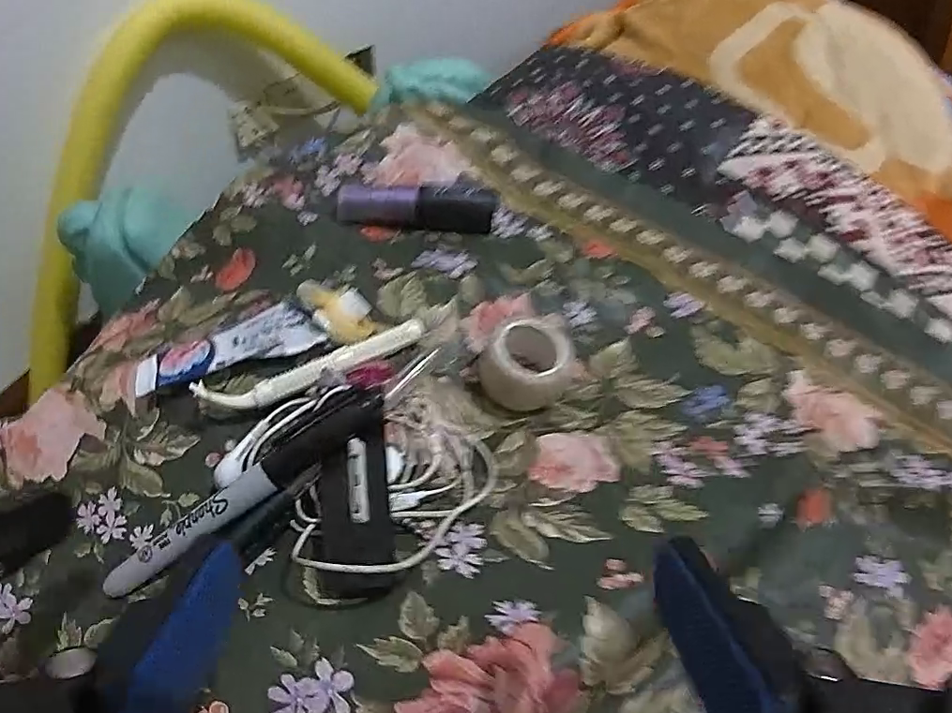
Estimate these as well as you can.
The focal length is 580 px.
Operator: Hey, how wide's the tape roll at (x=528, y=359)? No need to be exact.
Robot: Close to 4 cm.
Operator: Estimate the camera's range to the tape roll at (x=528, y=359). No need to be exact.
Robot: 25 cm, roughly.
